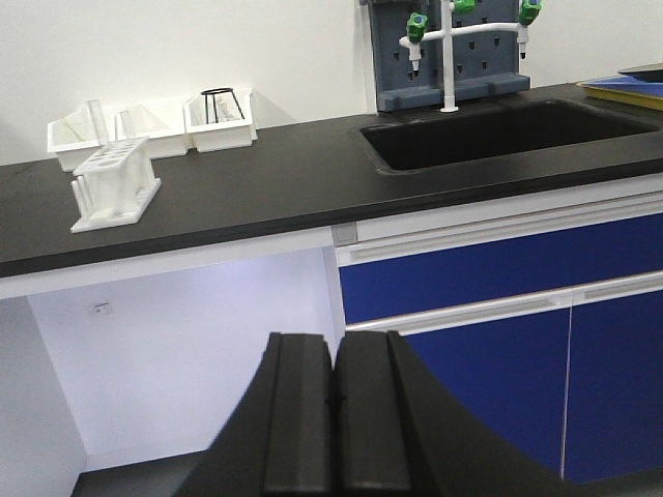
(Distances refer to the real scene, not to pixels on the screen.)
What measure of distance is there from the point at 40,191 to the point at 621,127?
121.8 centimetres

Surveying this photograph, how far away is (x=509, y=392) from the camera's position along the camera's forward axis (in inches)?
37.50

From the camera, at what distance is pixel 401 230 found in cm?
81.1

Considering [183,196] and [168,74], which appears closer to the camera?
[183,196]

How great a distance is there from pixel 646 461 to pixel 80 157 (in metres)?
1.409

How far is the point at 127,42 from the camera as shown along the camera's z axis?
135.6 centimetres

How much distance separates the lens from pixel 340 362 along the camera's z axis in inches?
4.09

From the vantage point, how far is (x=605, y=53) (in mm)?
1547

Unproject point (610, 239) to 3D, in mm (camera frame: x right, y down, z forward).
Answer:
(465, 11, 866)

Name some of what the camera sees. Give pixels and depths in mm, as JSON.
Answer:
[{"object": "tube", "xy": [98, 124], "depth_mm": 874}]

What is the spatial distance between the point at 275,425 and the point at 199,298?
1189 millimetres

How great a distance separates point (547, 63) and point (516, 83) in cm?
22.3

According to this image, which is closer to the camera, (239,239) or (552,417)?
(239,239)

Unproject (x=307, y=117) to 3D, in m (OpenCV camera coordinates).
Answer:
(-0.070, -0.332, 1.478)

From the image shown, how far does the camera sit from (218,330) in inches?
49.71

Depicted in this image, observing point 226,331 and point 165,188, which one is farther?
point 226,331

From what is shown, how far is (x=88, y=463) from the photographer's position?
1.351 metres

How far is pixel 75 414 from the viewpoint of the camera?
4.272ft
